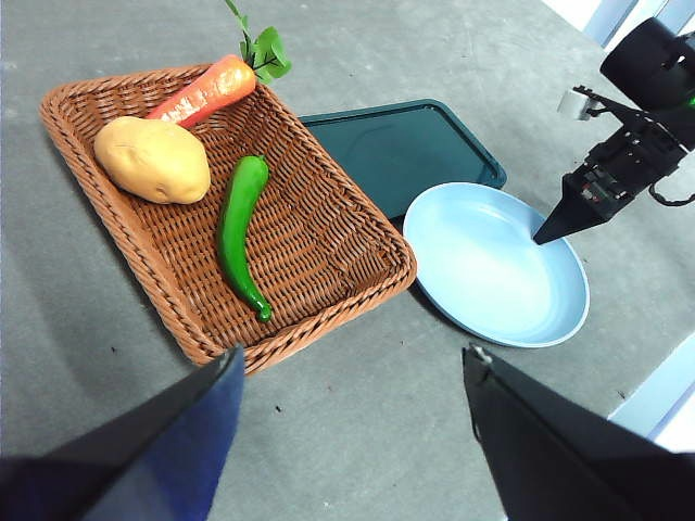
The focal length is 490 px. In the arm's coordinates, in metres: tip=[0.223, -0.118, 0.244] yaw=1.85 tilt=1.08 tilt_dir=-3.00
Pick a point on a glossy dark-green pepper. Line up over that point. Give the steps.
Glossy dark-green pepper: at (240, 233)
Where the gripper would land: below the image
Offset right in the image ≈ -0.047 m
Offset up in the image ≈ 0.213 m
Image right, in the arm's axes = (cos(yaw), sin(yaw)) = (cos(1.85), sin(1.85)) = (-0.276, 0.961)
Image up, in the arm's axes = (-sin(yaw), cos(yaw)) = (-0.961, -0.276)
Move = offset right · image right + offset up · image up = -0.047 · (-0.276, 0.961) + 0.213 · (-0.961, -0.276) = (-0.192, -0.104) m
Goal = tip + move = (0.223, -0.118) + (-0.192, -0.104) = (0.031, -0.222) m
Length of the move = √((-0.192)² + (-0.104)²) = 0.218 m
Already lined up (within 0.02 m)? 0.218 ≥ 0.02, so no
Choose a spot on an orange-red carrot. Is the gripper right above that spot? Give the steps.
Orange-red carrot: at (204, 91)
Where the gripper would land: below the image
Offset right in the image ≈ -0.100 m
Offset up in the image ≈ 0.339 m
Image right, in the arm's axes = (cos(yaw), sin(yaw)) = (cos(1.85), sin(1.85)) = (-0.276, 0.961)
Image up, in the arm's axes = (-sin(yaw), cos(yaw)) = (-0.961, -0.276)
Move = offset right · image right + offset up · image up = -0.100 · (-0.276, 0.961) + 0.339 · (-0.961, -0.276) = (-0.298, -0.190) m
Goal = tip + move = (0.223, -0.118) + (-0.298, -0.190) = (-0.075, -0.308) m
Length of the move = √((-0.298)² + (-0.190)²) = 0.353 m
Lined up (within 0.02 m)? 0.353 ≥ 0.02, so no
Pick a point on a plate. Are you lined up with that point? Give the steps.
Plate: at (488, 271)
Where the gripper would land: below the image
Offset right in the image ≈ 0.200 m
Offset up in the image ≈ 0.254 m
Image right, in the arm's axes = (cos(yaw), sin(yaw)) = (cos(1.85), sin(1.85)) = (-0.276, 0.961)
Image up, in the arm's axes = (-sin(yaw), cos(yaw)) = (-0.961, -0.276)
Move = offset right · image right + offset up · image up = 0.200 · (-0.276, 0.961) + 0.254 · (-0.961, -0.276) = (-0.299, 0.122) m
Goal = tip + move = (0.223, -0.118) + (-0.299, 0.122) = (-0.076, 0.004) m
Length of the move = √((-0.299)² + 0.122²) = 0.323 m
Lined up (within 0.02 m)? 0.323 ≥ 0.02, so no
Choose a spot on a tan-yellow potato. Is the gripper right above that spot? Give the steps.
Tan-yellow potato: at (153, 161)
Where the gripper would land: below the image
Offset right in the image ≈ -0.118 m
Offset up in the image ≈ 0.237 m
Image right, in the arm's axes = (cos(yaw), sin(yaw)) = (cos(1.85), sin(1.85)) = (-0.276, 0.961)
Image up, in the arm's axes = (-sin(yaw), cos(yaw)) = (-0.961, -0.276)
Move = offset right · image right + offset up · image up = -0.118 · (-0.276, 0.961) + 0.237 · (-0.961, -0.276) = (-0.195, -0.179) m
Goal = tip + move = (0.223, -0.118) + (-0.195, -0.179) = (0.028, -0.297) m
Length of the move = √((-0.195)² + (-0.179)²) = 0.265 m
Lined up (within 0.02 m)? 0.265 ≥ 0.02, so no
